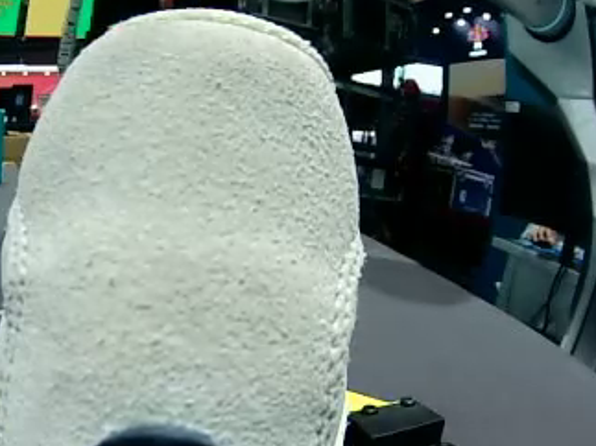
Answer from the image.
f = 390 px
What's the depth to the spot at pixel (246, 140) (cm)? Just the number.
6.2
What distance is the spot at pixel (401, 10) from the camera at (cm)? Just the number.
261.4
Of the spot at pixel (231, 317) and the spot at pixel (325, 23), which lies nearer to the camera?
spot at pixel (231, 317)
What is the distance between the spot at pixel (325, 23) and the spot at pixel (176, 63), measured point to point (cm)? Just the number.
267.4
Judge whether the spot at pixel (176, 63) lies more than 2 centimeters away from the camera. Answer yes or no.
yes
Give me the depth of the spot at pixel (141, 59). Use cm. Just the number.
5.8
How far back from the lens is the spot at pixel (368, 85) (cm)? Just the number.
271.6
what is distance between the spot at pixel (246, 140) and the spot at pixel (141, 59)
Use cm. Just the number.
2.3
